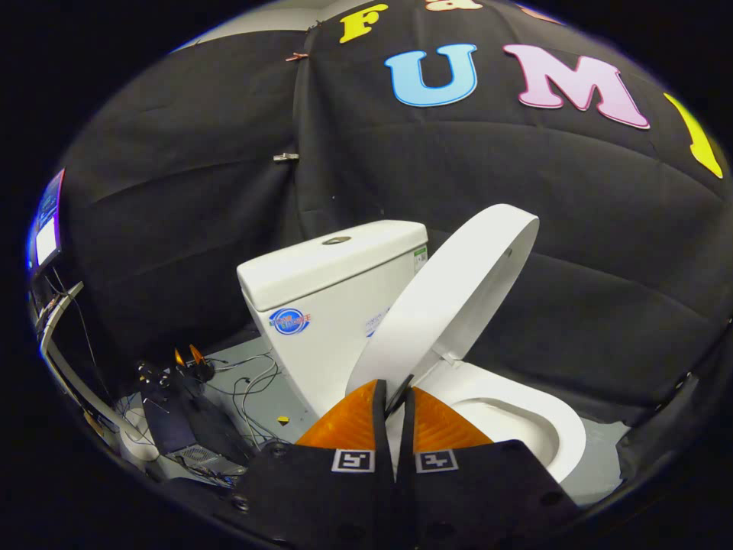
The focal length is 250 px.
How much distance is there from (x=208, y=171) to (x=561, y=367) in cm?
146.0

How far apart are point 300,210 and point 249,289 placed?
0.82 meters

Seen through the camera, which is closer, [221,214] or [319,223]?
[221,214]

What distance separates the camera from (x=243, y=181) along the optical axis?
84.3 centimetres

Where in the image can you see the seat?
[512,401]

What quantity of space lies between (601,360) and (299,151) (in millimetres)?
1382

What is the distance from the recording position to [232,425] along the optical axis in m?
0.66

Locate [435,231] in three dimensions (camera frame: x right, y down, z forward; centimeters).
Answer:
(20.3, -15.0, 71.8)

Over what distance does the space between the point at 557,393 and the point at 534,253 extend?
22.25 inches

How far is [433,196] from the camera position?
675 millimetres

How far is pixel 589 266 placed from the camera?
16.67 inches

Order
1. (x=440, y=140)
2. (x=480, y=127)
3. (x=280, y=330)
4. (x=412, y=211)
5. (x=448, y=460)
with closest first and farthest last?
1. (x=448, y=460)
2. (x=280, y=330)
3. (x=480, y=127)
4. (x=440, y=140)
5. (x=412, y=211)

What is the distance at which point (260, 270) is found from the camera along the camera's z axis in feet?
1.02

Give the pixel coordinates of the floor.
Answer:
[599, 450]

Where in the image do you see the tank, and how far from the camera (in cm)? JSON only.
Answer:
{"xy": [329, 306], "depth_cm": 34.6}

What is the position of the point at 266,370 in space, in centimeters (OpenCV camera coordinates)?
(-42.7, 44.6, 91.5)

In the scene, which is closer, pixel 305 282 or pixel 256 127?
pixel 305 282

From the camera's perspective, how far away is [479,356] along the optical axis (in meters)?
0.78

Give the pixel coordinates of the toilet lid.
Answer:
[456, 293]

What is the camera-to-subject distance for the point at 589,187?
1.163 ft

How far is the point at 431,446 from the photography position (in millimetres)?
72
